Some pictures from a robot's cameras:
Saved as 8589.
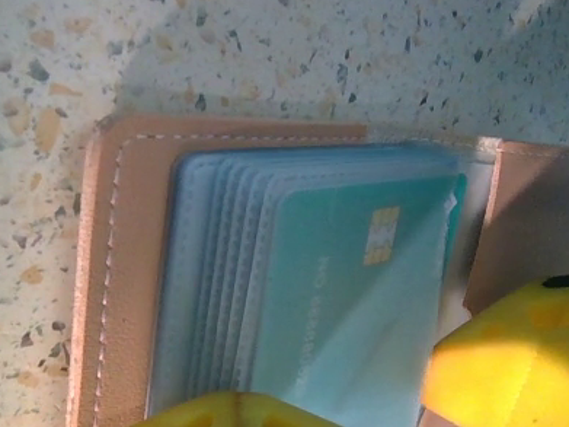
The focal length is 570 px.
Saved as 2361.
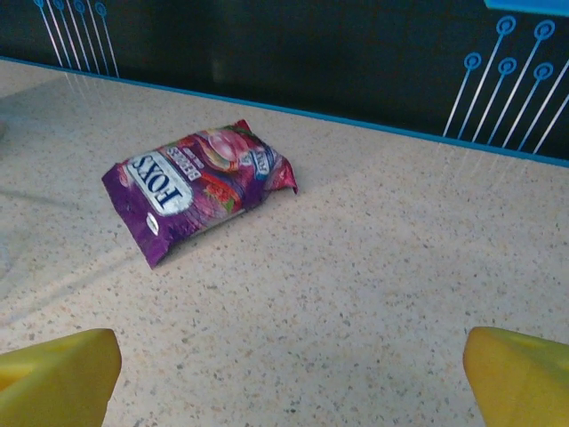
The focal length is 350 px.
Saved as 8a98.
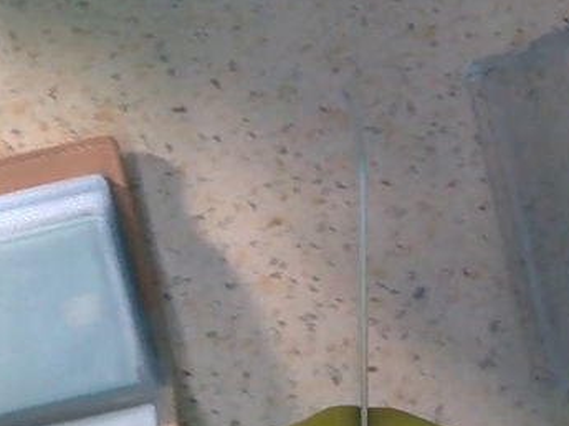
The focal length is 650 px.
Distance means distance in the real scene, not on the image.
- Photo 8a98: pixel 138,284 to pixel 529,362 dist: 0.129 meters
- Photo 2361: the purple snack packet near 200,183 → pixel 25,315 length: 0.155 meters
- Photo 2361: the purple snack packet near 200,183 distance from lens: 0.296 meters
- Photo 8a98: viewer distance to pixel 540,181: 0.199 meters
